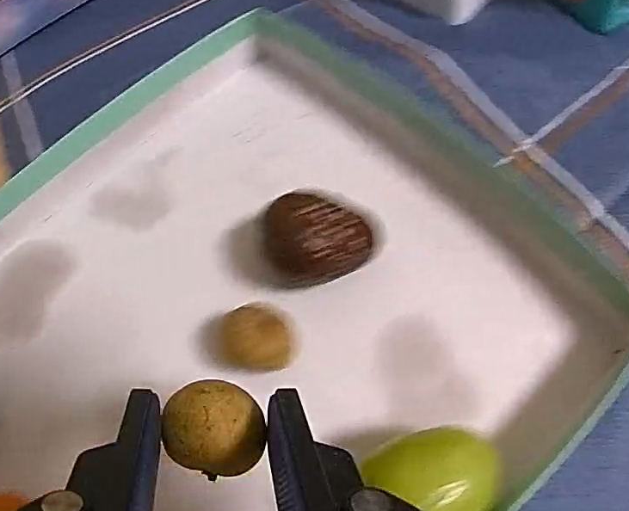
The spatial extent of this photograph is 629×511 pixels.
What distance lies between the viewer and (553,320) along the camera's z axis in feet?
0.618

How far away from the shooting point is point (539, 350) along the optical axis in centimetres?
18.3

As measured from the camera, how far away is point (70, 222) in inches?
9.23

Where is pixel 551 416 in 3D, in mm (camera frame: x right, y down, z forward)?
(88, 56, 171)

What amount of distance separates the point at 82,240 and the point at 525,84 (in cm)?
23.4

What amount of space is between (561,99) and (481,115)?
0.048 m

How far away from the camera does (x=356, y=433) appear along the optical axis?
0.176 meters

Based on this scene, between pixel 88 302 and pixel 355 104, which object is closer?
pixel 88 302

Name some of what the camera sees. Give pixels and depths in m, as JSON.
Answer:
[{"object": "white tray", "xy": [450, 282], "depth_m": 0.200}, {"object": "small round tan fruit", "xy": [214, 427], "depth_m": 0.115}, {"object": "green fruit", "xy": [437, 475], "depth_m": 0.135}]

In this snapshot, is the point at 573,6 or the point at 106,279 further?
the point at 573,6

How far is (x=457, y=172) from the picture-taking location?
0.209m

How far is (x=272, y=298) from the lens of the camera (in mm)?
204

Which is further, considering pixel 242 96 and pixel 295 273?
pixel 242 96

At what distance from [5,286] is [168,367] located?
10.0 cm

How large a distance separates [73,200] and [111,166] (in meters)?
0.025

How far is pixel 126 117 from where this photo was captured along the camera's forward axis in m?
0.239

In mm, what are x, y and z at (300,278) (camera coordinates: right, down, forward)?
(-5, 8, 190)

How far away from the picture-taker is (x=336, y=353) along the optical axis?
19.1 cm
